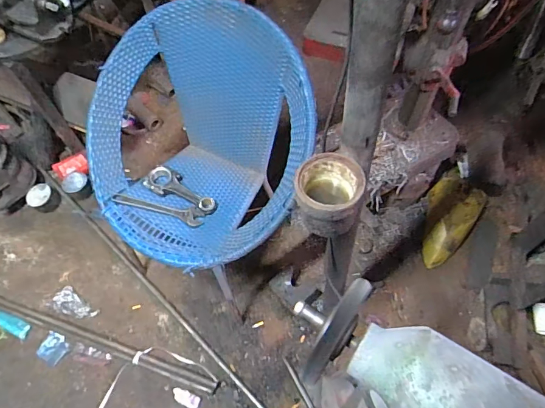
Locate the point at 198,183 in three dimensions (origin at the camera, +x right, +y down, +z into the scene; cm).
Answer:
(-25.0, -6.9, 134.4)

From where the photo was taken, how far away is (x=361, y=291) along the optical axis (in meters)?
0.477

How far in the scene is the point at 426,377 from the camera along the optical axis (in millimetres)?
417

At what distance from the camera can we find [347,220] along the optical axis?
0.664 m

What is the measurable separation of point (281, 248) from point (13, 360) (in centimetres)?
112.8

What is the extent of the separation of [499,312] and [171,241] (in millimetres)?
1163

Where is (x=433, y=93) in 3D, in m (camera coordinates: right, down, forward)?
(0.586, -0.405, 1.450)

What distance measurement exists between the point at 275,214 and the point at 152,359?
2.671 feet

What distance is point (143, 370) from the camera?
1455mm

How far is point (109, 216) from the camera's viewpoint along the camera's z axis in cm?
128.3

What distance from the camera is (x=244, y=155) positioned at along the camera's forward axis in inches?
52.71

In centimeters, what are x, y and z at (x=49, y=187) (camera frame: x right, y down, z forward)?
(-105.2, -7.6, 187.7)

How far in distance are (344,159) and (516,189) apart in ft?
4.741

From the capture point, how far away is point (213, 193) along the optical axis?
131.1cm

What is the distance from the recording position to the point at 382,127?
64.11 inches

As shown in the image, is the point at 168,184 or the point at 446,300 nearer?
the point at 168,184

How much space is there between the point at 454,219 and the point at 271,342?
2.949ft

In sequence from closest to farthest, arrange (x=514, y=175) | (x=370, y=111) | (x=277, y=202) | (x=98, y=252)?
(x=370, y=111) < (x=277, y=202) < (x=98, y=252) < (x=514, y=175)

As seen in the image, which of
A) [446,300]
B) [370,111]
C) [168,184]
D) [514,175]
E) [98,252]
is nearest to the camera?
[370,111]

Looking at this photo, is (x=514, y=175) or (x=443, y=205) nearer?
(x=443, y=205)

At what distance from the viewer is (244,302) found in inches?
61.37

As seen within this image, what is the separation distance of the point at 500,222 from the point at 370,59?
4.882ft
